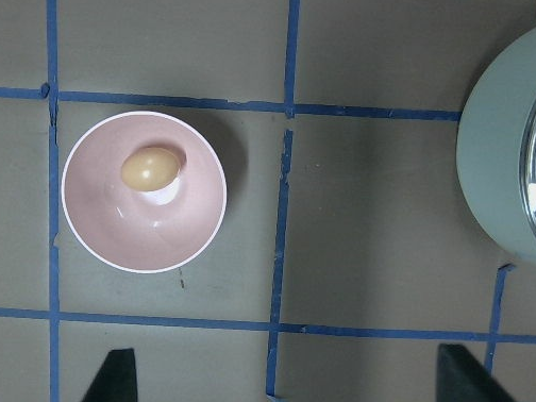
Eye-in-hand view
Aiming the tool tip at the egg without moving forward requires 10.6 centimetres to the left and 3.6 centimetres up.
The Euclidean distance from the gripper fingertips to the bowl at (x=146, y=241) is 34.7 centimetres.
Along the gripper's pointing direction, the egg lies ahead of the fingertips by 31.4 centimetres.
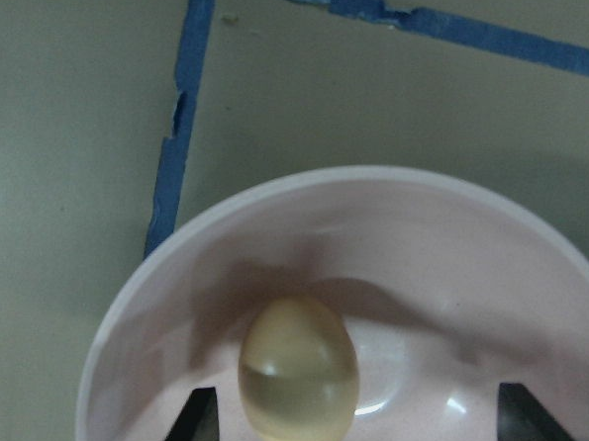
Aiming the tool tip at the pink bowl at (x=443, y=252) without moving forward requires 3.0 centimetres to the right and 5.1 centimetres up.
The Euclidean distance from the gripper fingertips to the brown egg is 2.3 centimetres.
